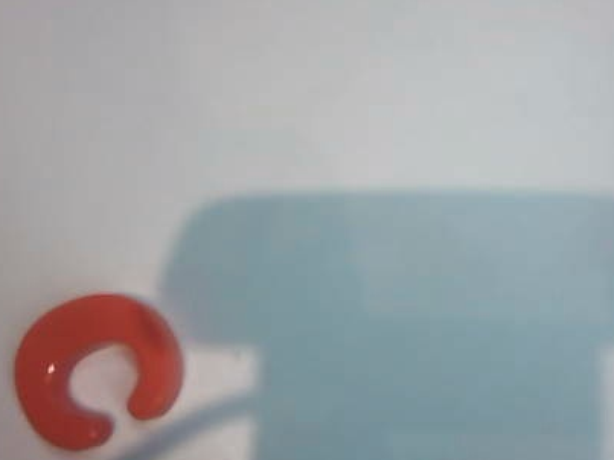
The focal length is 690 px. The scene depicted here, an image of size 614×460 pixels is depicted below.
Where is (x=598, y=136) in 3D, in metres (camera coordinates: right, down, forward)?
(0.044, -0.014, 0.102)

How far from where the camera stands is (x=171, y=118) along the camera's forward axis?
0.11 metres

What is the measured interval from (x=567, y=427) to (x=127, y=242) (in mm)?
70

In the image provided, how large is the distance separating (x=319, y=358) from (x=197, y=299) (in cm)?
2.0

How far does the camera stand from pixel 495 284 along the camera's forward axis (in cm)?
10.0

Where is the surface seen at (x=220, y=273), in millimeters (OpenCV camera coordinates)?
(-13, 7, 104)

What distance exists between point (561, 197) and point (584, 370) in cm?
2.6

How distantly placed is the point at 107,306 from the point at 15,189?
2.4cm

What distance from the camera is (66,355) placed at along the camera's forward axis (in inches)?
4.03

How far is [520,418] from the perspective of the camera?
9.7 centimetres

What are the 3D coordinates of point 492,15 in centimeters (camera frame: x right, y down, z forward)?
(2.9, -3.3, 10.7)

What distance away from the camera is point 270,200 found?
105mm

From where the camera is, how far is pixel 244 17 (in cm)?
11.0

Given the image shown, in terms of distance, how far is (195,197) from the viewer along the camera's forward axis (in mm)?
106

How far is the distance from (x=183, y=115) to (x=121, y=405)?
0.04 meters

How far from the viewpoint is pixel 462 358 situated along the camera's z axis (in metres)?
0.10

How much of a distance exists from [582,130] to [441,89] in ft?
0.07

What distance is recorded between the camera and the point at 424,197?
10.3 cm
